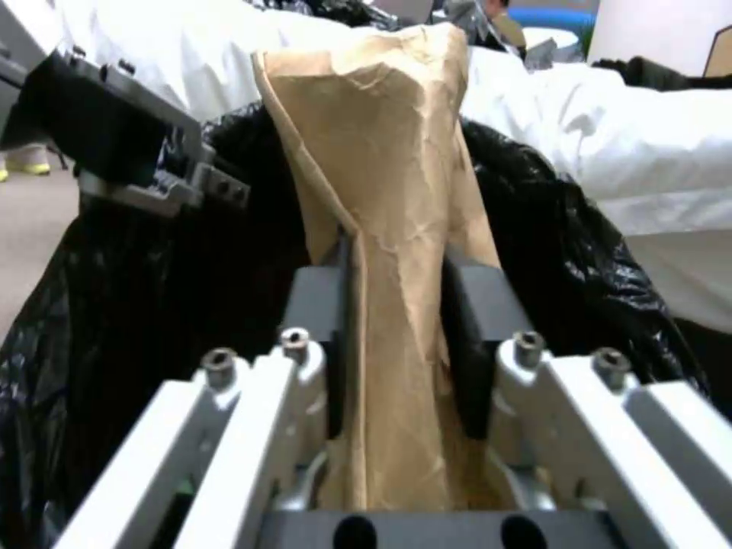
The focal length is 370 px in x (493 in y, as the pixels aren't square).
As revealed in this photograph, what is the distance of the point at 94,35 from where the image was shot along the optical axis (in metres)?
0.571

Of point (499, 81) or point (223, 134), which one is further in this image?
point (499, 81)

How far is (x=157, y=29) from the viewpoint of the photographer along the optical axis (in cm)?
57.2

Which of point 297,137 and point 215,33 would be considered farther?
point 215,33

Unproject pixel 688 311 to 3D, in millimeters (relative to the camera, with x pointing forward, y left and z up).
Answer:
(503, -446, -36)

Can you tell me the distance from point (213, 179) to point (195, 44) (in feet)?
1.539

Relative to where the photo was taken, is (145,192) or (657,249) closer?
(145,192)

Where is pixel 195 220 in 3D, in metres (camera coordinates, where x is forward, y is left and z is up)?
(0.207, 0.095, 0.023)

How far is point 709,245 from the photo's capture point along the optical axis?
45.7cm

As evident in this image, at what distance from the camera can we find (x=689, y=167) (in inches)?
17.36

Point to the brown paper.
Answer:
(381, 175)

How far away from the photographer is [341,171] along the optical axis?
0.387 feet

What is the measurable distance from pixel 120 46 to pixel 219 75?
0.559 ft

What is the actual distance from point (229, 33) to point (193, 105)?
0.098 meters

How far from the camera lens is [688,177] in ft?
1.454

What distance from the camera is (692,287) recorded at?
0.482 meters

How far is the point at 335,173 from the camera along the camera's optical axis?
11.8 cm

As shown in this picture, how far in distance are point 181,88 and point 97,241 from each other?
0.459 meters
